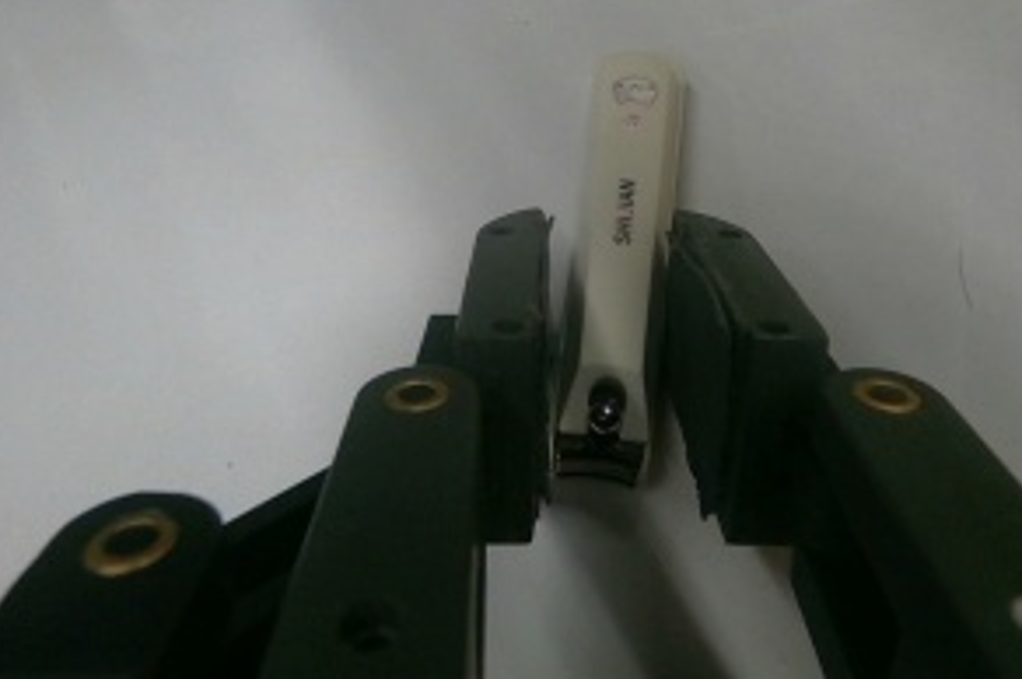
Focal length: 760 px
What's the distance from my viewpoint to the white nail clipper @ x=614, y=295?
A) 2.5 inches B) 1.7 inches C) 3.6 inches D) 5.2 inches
C) 3.6 inches
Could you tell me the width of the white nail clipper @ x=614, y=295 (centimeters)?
1.1 centimeters
